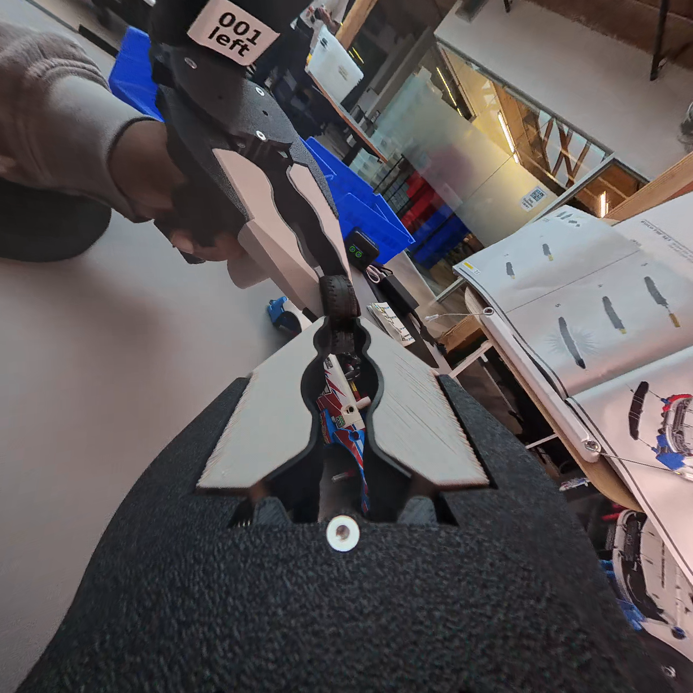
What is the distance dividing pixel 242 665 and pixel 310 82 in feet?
13.198

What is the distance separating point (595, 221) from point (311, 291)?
46.9 centimetres

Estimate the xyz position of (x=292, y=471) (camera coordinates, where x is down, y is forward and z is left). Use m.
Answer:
(0.029, 0.067, 0.013)

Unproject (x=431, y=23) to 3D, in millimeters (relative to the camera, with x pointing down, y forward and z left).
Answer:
(-5482, 4931, -1436)

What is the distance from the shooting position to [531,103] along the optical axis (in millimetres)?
3723

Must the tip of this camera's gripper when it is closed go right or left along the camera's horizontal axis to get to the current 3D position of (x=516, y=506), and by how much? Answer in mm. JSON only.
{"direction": "right", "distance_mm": 35}

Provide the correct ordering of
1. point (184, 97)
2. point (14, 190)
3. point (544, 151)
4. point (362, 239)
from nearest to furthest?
point (184, 97) → point (14, 190) → point (362, 239) → point (544, 151)

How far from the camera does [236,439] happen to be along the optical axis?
2.87 inches

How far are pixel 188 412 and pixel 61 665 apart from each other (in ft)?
0.613

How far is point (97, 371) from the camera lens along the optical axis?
189 millimetres

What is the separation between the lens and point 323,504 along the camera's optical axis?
0.242 metres

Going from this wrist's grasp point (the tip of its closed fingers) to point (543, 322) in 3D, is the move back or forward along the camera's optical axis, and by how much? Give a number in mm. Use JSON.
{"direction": "forward", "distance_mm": 220}

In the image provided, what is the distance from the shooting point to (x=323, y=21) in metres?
3.114

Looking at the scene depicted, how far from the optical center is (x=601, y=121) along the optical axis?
3200mm

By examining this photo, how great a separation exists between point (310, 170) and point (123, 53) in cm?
30.8

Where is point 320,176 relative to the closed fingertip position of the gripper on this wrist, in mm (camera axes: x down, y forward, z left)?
(-101, 45, 18)

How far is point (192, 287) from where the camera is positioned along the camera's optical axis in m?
0.286

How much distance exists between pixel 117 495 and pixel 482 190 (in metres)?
5.009

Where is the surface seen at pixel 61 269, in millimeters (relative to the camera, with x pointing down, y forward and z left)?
(-56, 212, 208)

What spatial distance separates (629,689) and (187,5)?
25.6 centimetres

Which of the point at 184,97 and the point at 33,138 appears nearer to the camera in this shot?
the point at 184,97

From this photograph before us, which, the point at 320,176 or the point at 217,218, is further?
the point at 320,176

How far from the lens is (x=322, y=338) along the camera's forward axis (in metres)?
0.120

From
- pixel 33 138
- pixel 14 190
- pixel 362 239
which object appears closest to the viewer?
pixel 33 138

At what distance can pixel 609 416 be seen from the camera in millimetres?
307

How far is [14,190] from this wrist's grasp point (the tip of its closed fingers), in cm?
25.6

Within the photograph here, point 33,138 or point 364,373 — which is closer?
point 364,373
